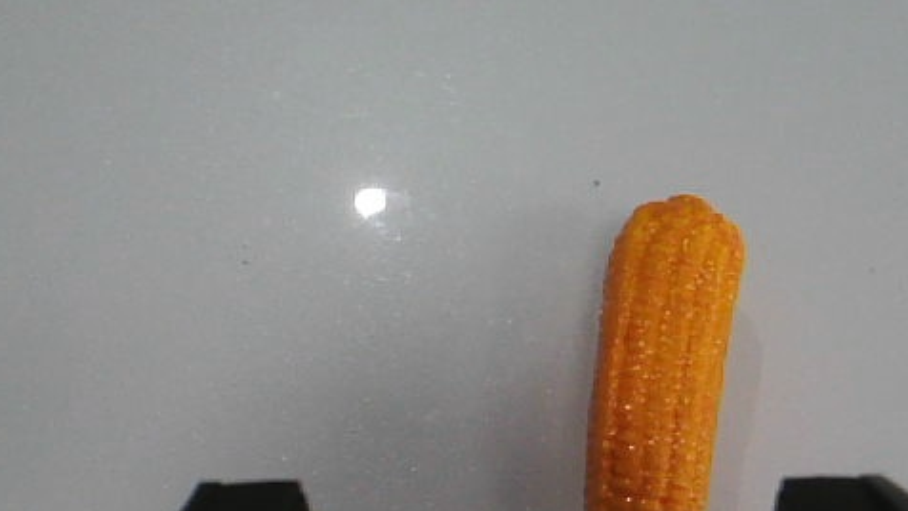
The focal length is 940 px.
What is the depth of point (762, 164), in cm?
37.6
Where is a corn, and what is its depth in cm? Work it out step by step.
Position in the image: (676, 262)
Edge pixels: (594, 390), (718, 409)
Span in the image = sqrt((718 - 594)**2 + (409 - 390)**2) = 125 px
True span ~ 4.0 cm
Depth = focal length * true span / span in the image = 940 * 4.0 / 125 = 30.1 cm
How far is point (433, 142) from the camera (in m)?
0.384
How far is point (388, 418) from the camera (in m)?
0.334
